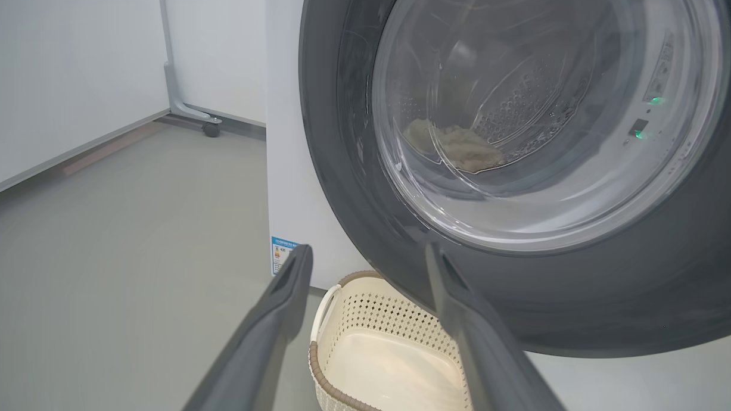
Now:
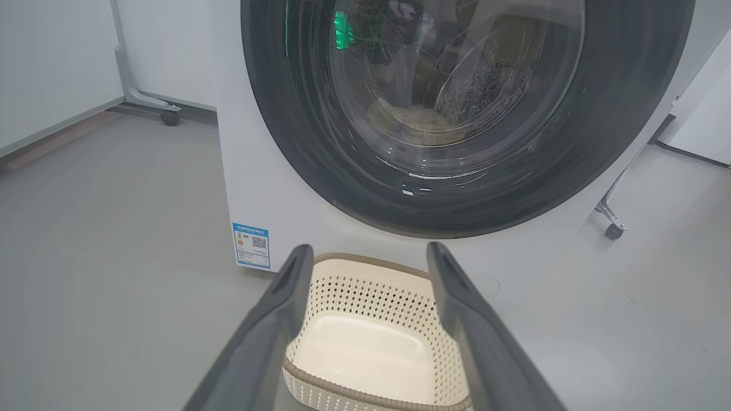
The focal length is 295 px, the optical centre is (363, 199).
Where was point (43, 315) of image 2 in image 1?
[92, 315]
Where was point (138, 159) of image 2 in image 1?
[181, 168]
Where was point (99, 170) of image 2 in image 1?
[146, 178]
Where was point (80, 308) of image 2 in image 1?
[126, 310]
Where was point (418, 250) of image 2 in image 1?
hidden
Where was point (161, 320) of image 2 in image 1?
[200, 326]
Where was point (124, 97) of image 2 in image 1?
[170, 109]
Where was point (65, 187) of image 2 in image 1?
[115, 193]
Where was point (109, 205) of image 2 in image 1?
[154, 211]
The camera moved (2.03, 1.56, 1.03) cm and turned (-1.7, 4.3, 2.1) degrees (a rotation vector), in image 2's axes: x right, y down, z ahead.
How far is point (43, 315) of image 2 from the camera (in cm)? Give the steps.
Match in image 1: (92, 315)
Lens distortion: too large to triangulate
Depth by eye ≈ 40.5 cm
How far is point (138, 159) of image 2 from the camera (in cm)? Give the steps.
Match in image 1: (181, 168)
Lens distortion: small
With the camera's turn undone = (181, 168) rotated by (1.7, -4.3, -2.1) degrees = (147, 165)
Shift in x = 147 - 138 = 9 px, too small to triangulate
Depth by eye ≈ 74.1 cm
